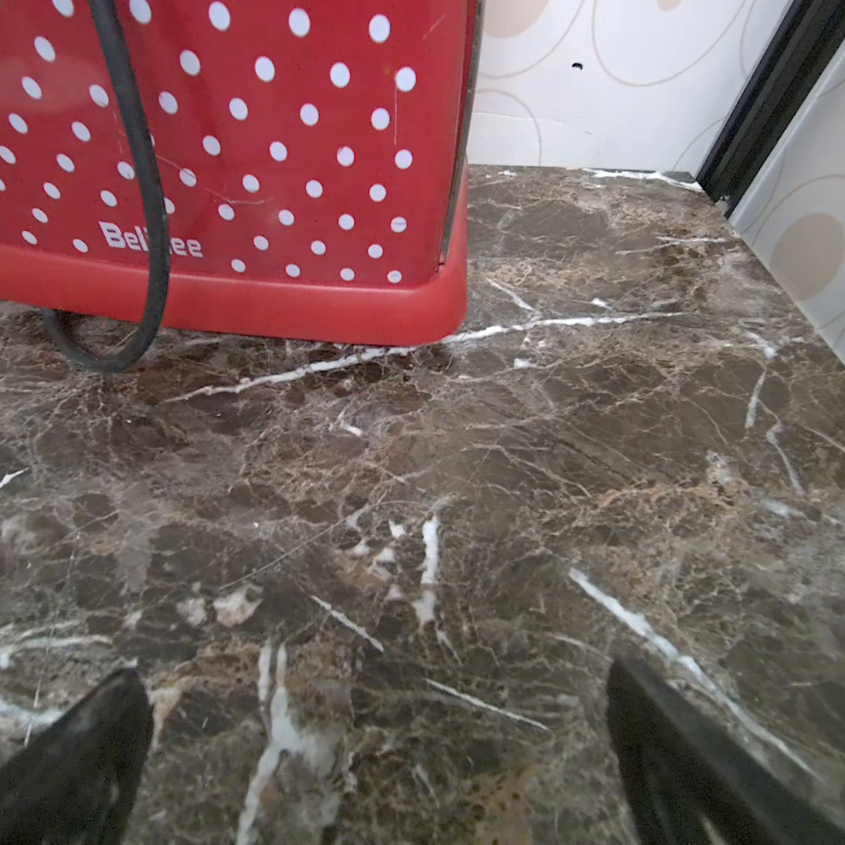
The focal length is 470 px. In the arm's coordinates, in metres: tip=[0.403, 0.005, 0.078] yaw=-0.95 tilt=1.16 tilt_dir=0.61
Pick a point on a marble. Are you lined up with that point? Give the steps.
Marble: pixel (367, 547)
Where the gripper would land, going straight down: (370, 743)
Gap right in the picture ≈ -0.003 m
Gap up in the picture ≈ 0.060 m
Picture right, in the arm's axes = (cos(yaw), sin(yaw)) = (cos(-0.95), sin(-0.95)) = (0.582, -0.813)
Picture up, in the arm's axes = (-sin(yaw), cos(yaw)) = (0.813, 0.582)
Move = gap right × picture right + gap up × picture up = -0.003 × (0.582, -0.813) + 0.060 × (0.813, 0.582) = (0.047, 0.037) m
Target = tip + move = (0.403, 0.005) + (0.047, 0.037) = (0.450, 0.042) m
Length of the move = √(0.047² + 0.037²) = 0.060 m
Lined up (within 0.02 m)? 0.060 ≥ 0.02, so no
